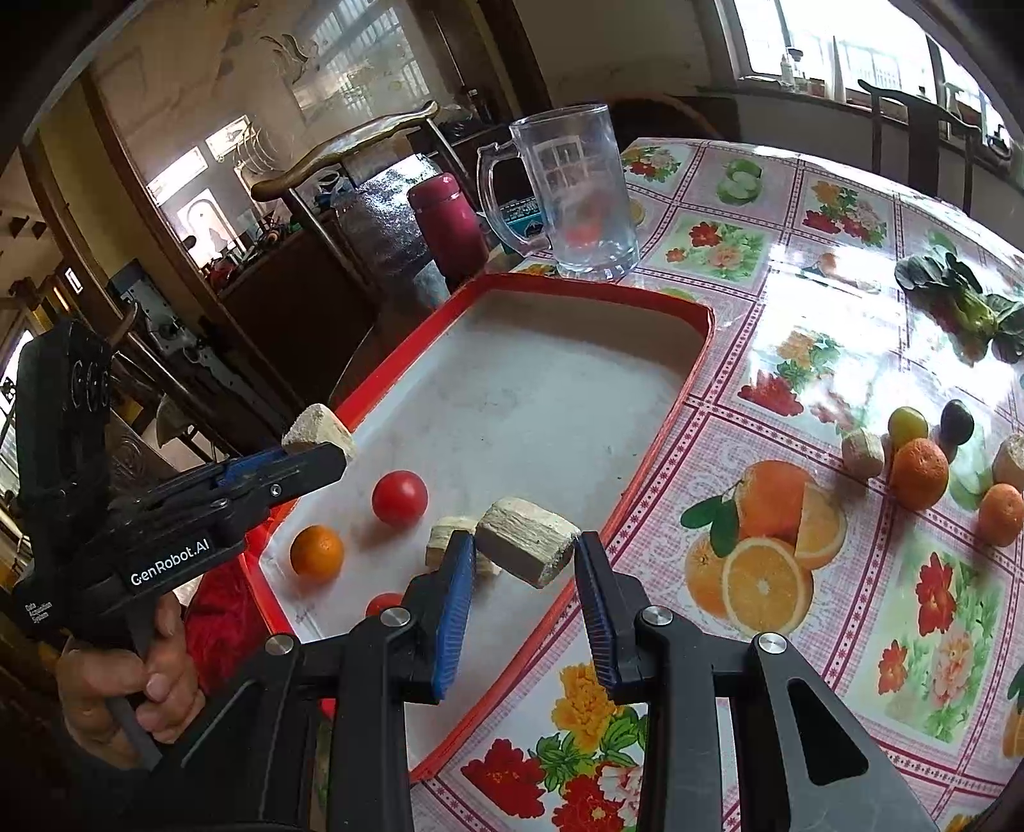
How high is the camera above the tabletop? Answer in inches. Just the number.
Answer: 7.0
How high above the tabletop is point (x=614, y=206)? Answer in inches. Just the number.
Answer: 2.4
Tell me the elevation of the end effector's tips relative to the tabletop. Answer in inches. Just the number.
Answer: 2.3
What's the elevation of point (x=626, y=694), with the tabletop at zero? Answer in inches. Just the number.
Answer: 3.6
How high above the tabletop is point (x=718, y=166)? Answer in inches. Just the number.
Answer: 1.9
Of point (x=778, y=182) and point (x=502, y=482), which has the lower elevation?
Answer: point (x=502, y=482)
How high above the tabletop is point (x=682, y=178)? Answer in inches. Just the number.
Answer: 1.5
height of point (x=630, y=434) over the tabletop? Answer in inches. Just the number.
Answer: 0.0
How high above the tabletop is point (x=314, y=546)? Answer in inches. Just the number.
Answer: 1.1
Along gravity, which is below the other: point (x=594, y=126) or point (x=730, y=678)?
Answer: point (x=730, y=678)
